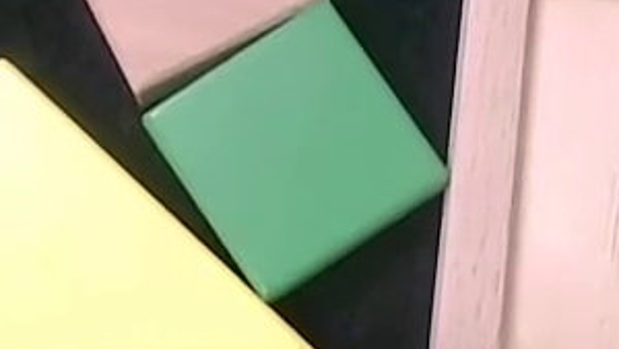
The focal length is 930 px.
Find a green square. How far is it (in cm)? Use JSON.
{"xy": [291, 145], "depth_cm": 15.4}
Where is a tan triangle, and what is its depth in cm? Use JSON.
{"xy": [172, 7], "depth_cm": 16.3}
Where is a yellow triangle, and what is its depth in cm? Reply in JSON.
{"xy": [3, 248], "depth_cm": 15.8}
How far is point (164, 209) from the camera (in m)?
0.158
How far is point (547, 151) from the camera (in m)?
0.161
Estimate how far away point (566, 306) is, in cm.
15.7
